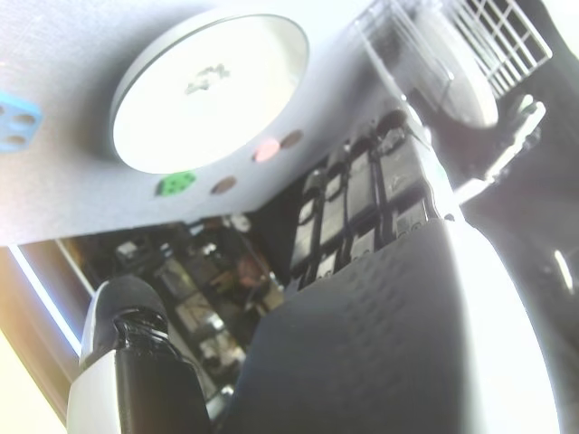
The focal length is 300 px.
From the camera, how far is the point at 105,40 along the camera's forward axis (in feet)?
0.608

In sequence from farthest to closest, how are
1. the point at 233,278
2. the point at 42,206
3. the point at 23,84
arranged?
1. the point at 233,278
2. the point at 42,206
3. the point at 23,84

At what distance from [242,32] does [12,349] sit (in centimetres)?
52.6

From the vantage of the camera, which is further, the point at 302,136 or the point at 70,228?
the point at 302,136

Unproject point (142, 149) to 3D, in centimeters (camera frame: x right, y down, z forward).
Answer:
(-14.6, -7.0, 26.0)

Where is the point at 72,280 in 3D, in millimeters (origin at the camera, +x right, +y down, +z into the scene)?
(-428, 91, 534)

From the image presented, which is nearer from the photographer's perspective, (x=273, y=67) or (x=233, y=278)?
(x=273, y=67)

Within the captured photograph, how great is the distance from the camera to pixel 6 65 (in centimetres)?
16.1

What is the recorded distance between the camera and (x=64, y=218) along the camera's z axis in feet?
1.051

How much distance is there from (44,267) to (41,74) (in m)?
0.457

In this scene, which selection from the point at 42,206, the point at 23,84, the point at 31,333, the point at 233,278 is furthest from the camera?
the point at 233,278

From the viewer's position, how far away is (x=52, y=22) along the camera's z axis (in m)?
0.158

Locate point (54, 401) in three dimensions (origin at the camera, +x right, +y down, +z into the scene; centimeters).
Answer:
(-38.0, 25.5, 43.3)

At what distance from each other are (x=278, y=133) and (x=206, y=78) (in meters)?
0.240

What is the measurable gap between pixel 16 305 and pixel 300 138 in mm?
538

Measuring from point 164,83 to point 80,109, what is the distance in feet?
0.208

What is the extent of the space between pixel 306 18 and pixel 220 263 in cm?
275.7

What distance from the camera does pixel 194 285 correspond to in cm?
275.7

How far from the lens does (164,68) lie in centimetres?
21.6

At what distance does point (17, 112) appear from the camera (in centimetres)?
18.3

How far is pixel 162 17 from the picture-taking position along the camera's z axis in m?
0.196

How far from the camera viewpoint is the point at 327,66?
0.392 m
